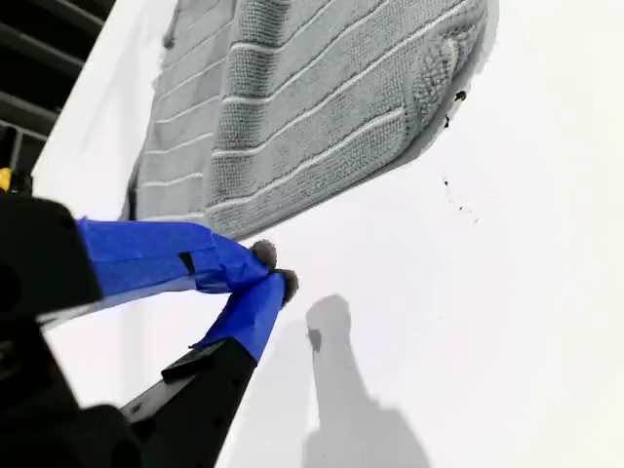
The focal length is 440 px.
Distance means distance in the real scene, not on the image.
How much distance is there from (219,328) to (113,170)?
31.6 centimetres

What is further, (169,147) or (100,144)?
(100,144)

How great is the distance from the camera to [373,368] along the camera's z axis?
13.1 cm

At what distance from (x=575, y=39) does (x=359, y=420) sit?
0.118m

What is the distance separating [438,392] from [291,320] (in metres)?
0.063

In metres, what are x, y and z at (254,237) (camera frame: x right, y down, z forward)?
(-0.026, 0.002, 0.190)

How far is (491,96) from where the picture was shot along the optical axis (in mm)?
123

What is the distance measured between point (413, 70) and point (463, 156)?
0.037 meters

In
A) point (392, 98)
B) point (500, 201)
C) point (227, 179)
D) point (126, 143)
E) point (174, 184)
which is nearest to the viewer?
point (500, 201)

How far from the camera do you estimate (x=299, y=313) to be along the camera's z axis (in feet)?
0.521

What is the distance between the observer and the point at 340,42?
17.5 centimetres

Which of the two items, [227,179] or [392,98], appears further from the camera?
[227,179]

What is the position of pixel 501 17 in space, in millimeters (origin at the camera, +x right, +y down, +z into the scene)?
(53, -61, 125)

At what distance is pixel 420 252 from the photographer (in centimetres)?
12.8

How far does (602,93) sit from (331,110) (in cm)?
9.1

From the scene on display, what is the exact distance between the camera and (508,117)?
0.118 meters

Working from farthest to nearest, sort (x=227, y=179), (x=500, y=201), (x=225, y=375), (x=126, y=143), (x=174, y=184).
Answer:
1. (x=126, y=143)
2. (x=174, y=184)
3. (x=227, y=179)
4. (x=500, y=201)
5. (x=225, y=375)

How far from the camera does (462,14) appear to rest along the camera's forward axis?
134 millimetres

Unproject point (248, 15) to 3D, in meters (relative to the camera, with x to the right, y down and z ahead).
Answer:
(-0.033, -0.108, 0.219)

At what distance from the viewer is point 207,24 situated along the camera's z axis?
286mm

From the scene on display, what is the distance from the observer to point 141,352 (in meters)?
0.244

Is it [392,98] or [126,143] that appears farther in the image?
[126,143]

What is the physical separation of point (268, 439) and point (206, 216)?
0.372 feet
